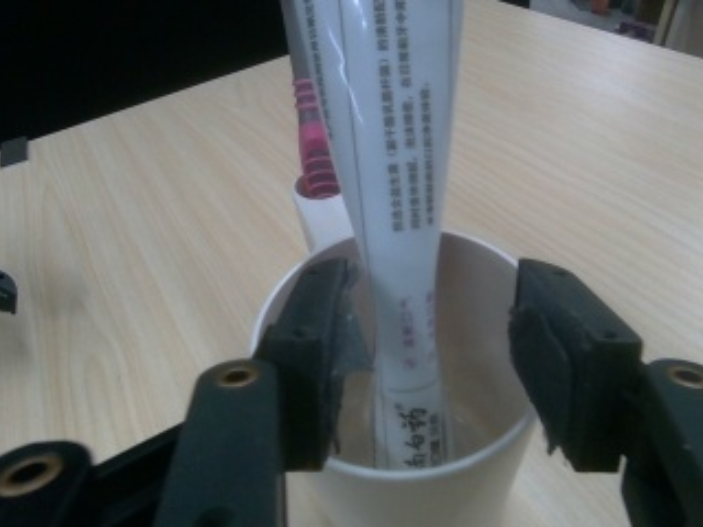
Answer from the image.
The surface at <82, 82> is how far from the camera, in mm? 510
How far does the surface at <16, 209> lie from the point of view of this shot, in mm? 362
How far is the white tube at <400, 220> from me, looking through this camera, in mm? 88
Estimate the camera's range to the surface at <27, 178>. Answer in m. 0.390
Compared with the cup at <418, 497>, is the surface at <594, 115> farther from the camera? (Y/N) Y
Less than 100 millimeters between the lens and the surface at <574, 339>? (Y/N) Y
